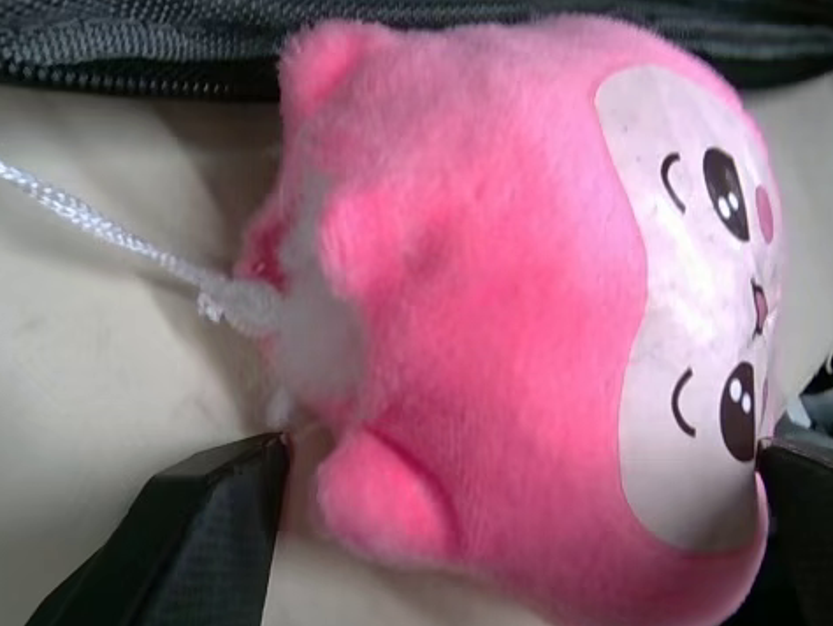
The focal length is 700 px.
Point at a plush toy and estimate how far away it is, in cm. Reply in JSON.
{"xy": [515, 241], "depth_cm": 8.1}
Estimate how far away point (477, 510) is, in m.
0.084
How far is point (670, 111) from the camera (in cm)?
9.7
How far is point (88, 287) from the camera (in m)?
0.099
